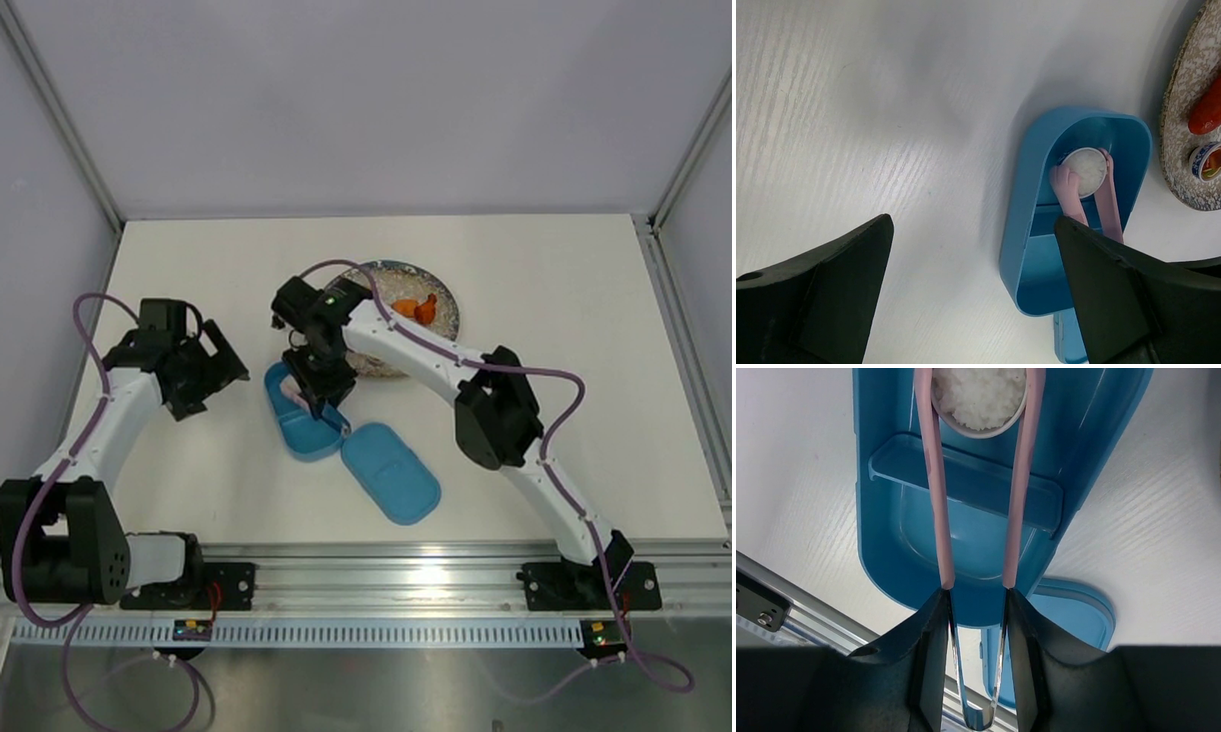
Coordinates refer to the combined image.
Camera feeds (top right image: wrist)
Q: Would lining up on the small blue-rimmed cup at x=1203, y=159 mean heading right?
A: Yes
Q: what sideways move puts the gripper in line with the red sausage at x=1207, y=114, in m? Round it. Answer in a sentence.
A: The off-center distance of the red sausage at x=1207, y=114 from the gripper centerline is 0.21 m to the right.
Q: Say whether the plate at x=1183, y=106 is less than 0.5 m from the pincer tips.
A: Yes
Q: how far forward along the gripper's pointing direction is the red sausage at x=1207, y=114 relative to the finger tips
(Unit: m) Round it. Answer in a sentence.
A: In the pointing direction, the distance still to close between the jaws and the red sausage at x=1207, y=114 is 0.14 m.
